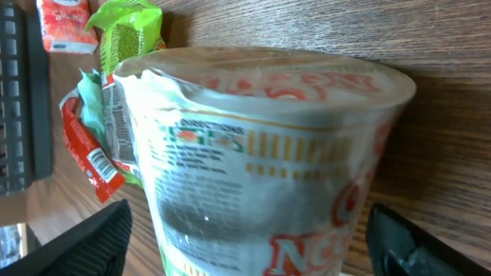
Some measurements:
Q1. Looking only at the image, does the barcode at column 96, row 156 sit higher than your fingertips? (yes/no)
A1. Yes.

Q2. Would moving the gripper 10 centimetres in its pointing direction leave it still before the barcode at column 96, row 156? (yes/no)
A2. Yes.

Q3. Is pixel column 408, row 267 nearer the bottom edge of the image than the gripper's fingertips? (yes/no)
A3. Yes.

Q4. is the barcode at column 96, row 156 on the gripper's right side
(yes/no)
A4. No.

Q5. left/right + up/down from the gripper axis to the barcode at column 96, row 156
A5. Left 14.1 centimetres, down 8.9 centimetres.

